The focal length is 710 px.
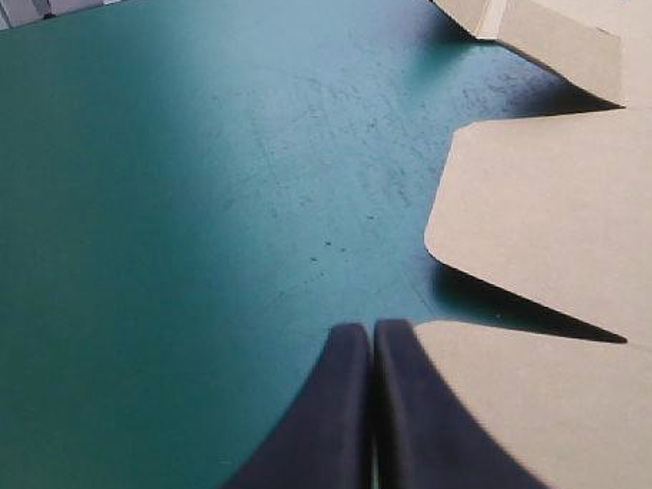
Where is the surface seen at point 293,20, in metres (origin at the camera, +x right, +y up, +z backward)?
(-0.029, 0.195, -0.606)

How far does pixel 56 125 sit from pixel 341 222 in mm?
257

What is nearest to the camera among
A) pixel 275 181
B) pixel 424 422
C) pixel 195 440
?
pixel 424 422

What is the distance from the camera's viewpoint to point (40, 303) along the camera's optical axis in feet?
1.288

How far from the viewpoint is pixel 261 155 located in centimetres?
46.3

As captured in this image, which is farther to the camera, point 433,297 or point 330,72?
point 330,72

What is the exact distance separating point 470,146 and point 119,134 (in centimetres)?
24.9

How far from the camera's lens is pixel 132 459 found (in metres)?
0.312

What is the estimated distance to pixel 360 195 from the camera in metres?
0.416

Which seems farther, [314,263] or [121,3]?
[121,3]

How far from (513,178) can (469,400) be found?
6.03 inches

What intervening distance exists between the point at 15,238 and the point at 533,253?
302mm

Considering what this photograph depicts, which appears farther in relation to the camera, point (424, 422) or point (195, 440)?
point (195, 440)

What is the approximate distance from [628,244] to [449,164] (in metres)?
0.115

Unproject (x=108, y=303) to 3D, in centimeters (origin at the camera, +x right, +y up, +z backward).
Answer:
(-11.4, -3.0, -38.4)

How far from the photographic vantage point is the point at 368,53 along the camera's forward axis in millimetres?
543

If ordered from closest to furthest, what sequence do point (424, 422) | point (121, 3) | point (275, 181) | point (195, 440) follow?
point (424, 422) → point (195, 440) → point (275, 181) → point (121, 3)

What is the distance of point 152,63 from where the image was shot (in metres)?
0.585

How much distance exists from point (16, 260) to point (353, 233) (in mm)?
195

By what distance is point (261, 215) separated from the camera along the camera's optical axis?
0.417 meters

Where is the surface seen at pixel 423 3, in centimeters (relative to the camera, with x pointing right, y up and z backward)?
(8.4, 20.8, -59.5)

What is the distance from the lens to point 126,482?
0.304m

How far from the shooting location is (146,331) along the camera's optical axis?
0.364 metres
